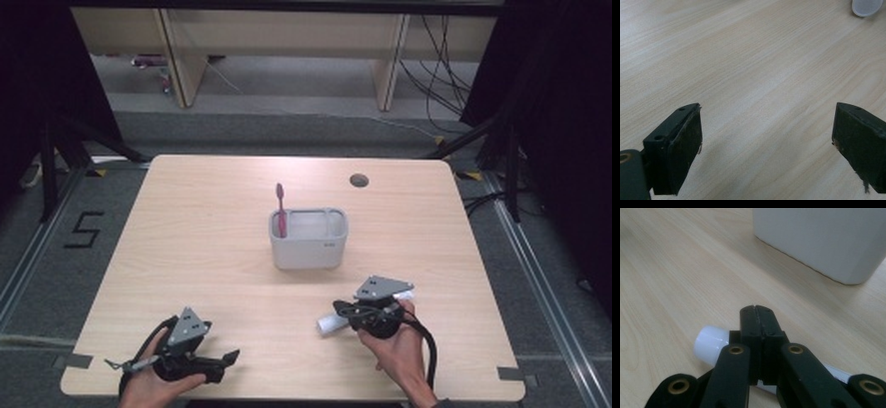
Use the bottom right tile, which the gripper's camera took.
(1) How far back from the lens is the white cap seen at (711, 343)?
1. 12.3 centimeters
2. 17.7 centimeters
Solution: 1
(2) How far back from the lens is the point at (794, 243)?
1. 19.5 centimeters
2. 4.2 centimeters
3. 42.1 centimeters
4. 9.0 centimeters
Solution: 1
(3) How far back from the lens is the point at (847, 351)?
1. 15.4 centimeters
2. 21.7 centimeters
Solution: 1
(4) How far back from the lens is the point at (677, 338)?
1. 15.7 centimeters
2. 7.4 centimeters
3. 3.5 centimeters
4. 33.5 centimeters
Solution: 1
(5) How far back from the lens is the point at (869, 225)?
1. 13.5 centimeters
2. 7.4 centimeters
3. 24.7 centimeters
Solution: 1
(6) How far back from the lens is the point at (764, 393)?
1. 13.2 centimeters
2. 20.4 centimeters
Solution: 1
